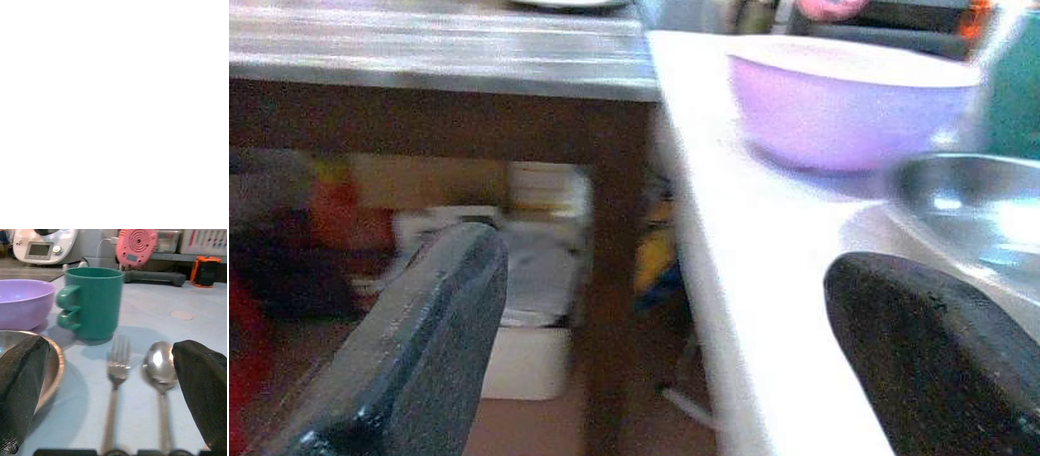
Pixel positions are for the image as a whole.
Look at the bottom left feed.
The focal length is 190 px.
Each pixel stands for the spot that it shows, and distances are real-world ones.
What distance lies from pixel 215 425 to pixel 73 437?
0.364 feet

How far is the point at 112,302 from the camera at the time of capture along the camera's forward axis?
245mm

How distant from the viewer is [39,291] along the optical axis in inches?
12.65

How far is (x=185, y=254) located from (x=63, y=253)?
465 millimetres

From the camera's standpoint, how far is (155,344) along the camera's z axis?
24.0 cm

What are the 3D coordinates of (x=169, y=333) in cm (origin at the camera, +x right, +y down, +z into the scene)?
(9.1, -1.5, 31.9)

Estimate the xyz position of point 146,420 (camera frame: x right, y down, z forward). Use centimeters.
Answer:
(2.8, 6.7, 16.6)

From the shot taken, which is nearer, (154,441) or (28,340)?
(28,340)

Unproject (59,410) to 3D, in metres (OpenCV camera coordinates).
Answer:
(-0.048, 0.060, 0.168)

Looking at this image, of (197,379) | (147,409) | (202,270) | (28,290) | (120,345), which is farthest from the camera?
(202,270)

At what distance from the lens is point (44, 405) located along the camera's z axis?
0.17m

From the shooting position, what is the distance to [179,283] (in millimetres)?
606

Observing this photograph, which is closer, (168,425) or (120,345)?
(168,425)

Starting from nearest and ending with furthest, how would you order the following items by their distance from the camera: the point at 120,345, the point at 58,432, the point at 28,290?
the point at 58,432 < the point at 120,345 < the point at 28,290

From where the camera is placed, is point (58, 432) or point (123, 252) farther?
point (123, 252)

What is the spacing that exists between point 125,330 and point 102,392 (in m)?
0.15

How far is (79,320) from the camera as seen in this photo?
0.798ft

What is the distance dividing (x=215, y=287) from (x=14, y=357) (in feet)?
2.25

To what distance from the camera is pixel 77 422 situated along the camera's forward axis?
6.25 inches

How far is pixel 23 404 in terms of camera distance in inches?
2.69

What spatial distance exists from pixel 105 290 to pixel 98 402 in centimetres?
12.8

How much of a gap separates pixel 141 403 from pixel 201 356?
0.373 ft

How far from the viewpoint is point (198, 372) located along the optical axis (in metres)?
0.08
